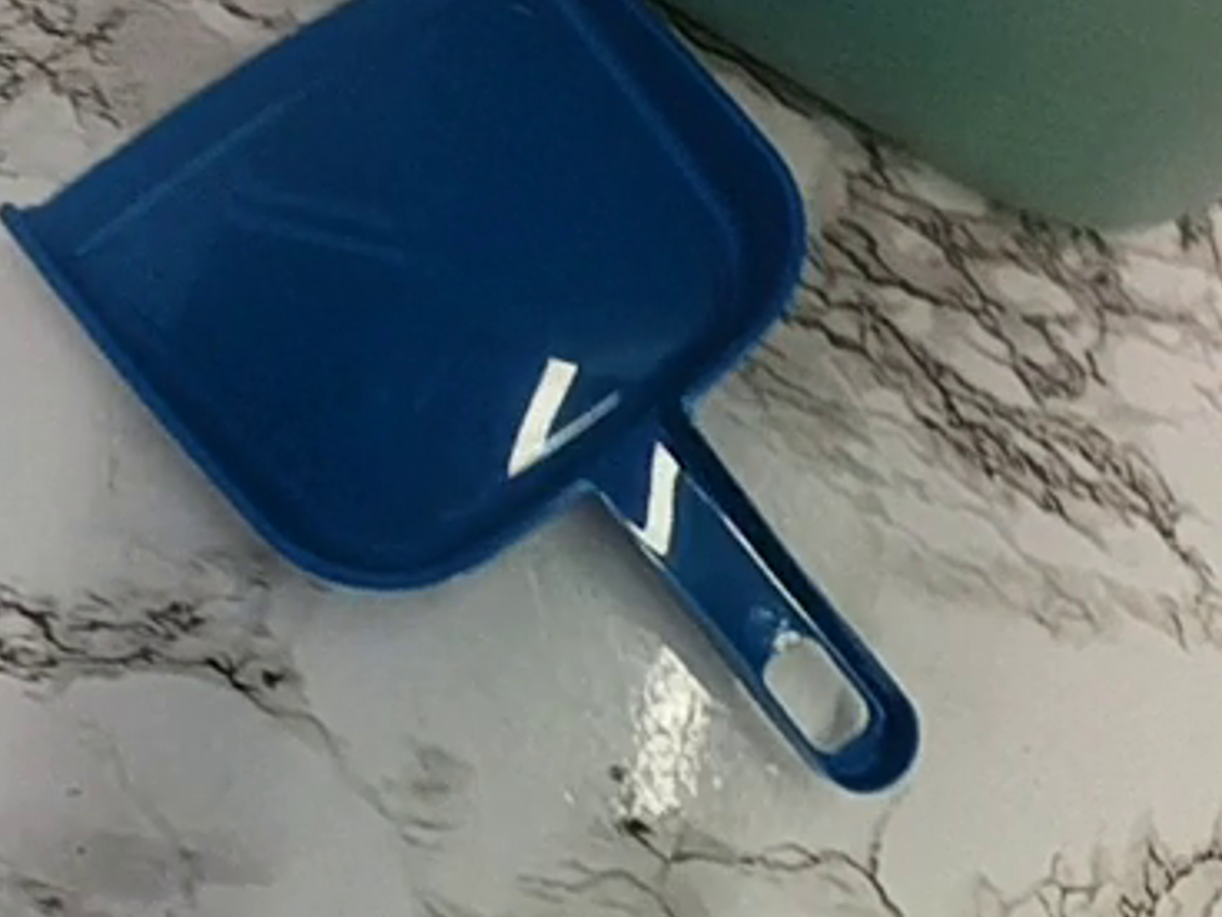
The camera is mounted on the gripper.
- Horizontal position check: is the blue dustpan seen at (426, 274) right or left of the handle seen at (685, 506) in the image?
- Left
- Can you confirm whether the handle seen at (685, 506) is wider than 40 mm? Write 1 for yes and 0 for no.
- 0
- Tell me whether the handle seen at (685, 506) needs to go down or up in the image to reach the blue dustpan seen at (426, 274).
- Up
